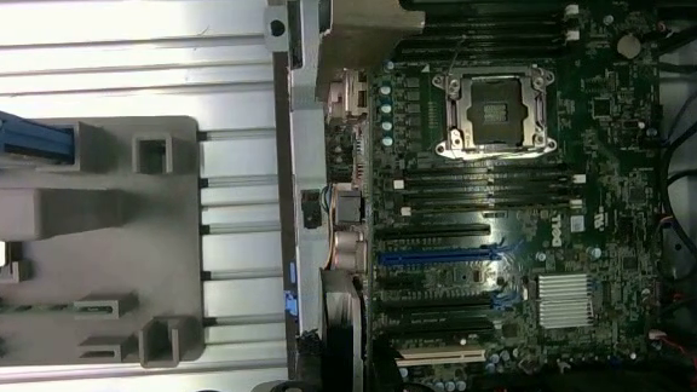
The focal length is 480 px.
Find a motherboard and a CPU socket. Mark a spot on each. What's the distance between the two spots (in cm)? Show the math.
Motherboard: at (511, 185), depth ≈ 39.2 cm
CPU socket: at (497, 103), depth ≈ 38.8 cm
Gap across the image ≈ 6.8 cm
Depth gap = 39.2 − 38.8 = 0.4 cm
Total distance = √(gap across the image² + depth gap²) = √(6.8² + 0.4²) = 6.8 cm
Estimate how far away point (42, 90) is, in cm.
39.9
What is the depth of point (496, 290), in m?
0.40
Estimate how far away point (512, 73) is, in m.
0.39
